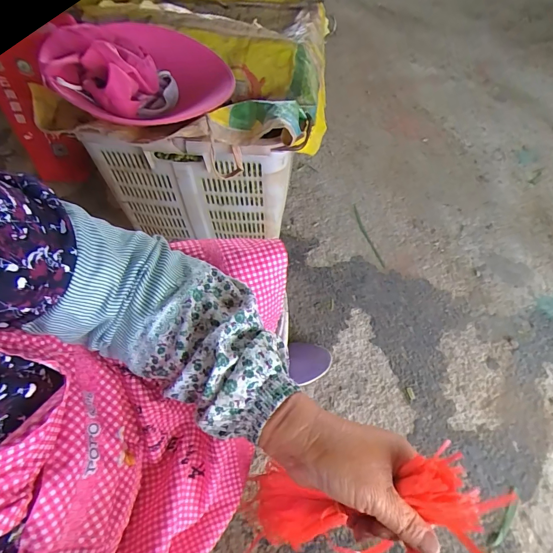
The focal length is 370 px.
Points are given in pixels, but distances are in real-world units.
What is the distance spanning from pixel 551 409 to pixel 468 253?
393 mm

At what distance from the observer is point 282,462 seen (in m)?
0.29

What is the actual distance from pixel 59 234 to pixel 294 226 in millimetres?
797

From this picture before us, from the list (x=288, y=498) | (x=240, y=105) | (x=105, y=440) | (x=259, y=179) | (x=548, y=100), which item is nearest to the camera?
(x=105, y=440)

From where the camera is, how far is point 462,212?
1.03m

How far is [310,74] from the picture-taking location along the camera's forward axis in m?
0.74

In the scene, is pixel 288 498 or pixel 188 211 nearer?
pixel 288 498

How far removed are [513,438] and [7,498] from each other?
0.83 m

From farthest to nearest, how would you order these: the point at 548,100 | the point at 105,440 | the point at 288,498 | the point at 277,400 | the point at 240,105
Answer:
1. the point at 548,100
2. the point at 240,105
3. the point at 288,498
4. the point at 105,440
5. the point at 277,400

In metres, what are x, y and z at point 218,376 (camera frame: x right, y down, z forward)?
(-0.045, 0.077, 0.285)

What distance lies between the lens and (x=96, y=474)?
1.003 ft

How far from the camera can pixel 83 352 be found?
1.152ft

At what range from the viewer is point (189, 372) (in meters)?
0.29

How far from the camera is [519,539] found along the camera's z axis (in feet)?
2.09

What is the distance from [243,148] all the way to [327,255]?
0.39 metres

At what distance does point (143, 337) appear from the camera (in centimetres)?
30.8

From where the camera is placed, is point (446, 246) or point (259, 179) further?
point (446, 246)

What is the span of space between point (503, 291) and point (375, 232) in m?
0.34

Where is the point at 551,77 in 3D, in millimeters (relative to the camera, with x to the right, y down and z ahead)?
(983, -712, 1312)

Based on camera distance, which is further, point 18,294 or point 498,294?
point 498,294

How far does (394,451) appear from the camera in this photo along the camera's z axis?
280 mm

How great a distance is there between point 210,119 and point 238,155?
79 mm

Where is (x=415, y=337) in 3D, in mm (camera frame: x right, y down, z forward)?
(320, 140, 845)
